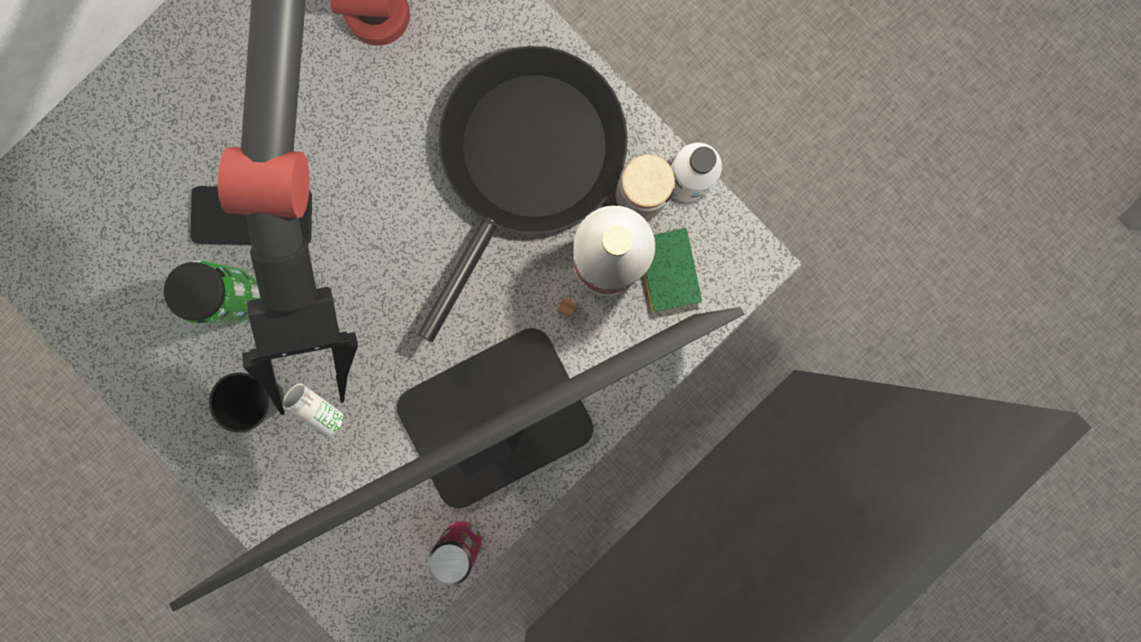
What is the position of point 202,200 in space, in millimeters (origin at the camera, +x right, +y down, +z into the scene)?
(-480, -158, 1320)

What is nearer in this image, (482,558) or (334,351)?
(334,351)

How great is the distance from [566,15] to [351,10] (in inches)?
40.95

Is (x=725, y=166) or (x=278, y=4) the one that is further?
(x=725, y=166)

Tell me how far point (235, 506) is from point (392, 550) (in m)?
0.213

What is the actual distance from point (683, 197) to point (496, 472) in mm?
428

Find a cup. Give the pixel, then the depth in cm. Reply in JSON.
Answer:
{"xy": [240, 402], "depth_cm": 130.1}

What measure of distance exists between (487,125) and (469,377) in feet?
1.083

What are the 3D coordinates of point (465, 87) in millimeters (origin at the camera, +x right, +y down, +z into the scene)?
(-134, -299, 1295)

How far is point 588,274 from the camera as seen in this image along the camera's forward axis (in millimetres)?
1089

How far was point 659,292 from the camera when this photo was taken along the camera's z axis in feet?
4.226

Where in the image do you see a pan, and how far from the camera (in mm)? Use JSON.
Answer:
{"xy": [527, 151], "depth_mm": 1325}

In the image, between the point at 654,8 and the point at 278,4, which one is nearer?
the point at 278,4

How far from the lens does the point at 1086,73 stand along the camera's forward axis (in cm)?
218.6

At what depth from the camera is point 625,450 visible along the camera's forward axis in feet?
7.134

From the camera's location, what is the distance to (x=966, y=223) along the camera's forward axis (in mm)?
2181

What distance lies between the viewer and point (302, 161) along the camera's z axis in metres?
0.972

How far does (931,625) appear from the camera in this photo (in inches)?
85.38

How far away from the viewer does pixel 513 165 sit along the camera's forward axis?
1324mm
